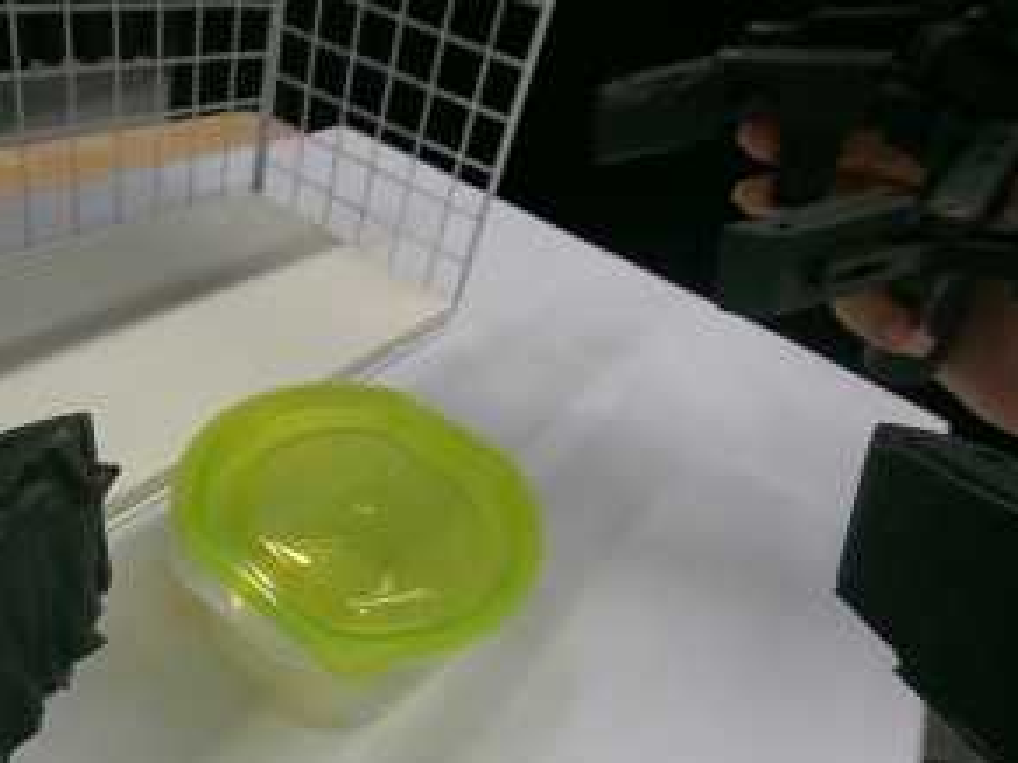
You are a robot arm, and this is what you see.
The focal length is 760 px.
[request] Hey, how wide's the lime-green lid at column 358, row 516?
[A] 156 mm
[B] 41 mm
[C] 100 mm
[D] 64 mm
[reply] C
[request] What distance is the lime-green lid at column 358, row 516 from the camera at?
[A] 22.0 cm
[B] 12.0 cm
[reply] A
